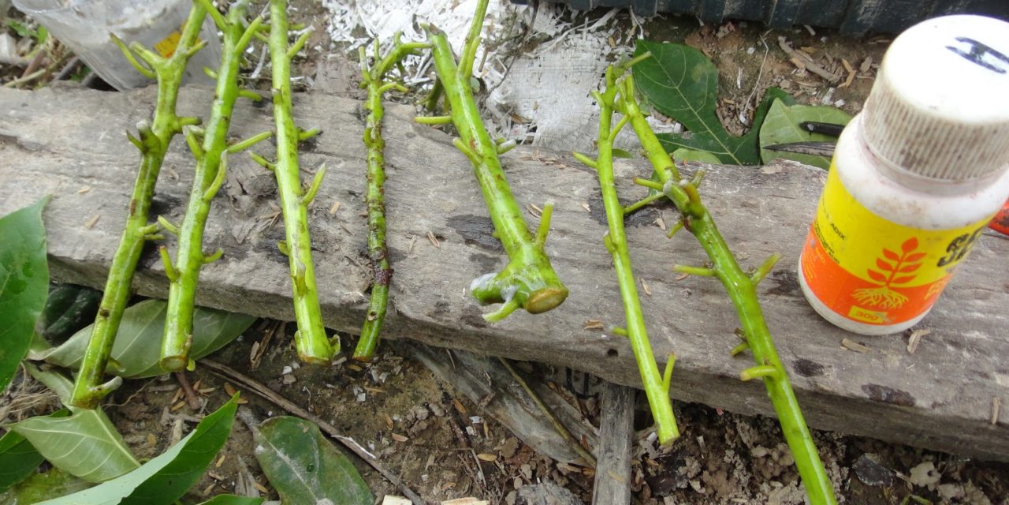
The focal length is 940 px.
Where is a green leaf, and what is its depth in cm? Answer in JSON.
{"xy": [150, 338], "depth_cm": 44.6}
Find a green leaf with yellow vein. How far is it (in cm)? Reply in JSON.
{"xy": [696, 101], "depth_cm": 51.3}
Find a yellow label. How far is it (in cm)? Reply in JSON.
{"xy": [876, 259], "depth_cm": 32.7}
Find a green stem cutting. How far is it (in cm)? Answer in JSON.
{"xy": [624, 263], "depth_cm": 38.4}
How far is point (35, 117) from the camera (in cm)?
48.0
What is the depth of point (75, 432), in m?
0.408
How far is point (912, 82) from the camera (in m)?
0.284
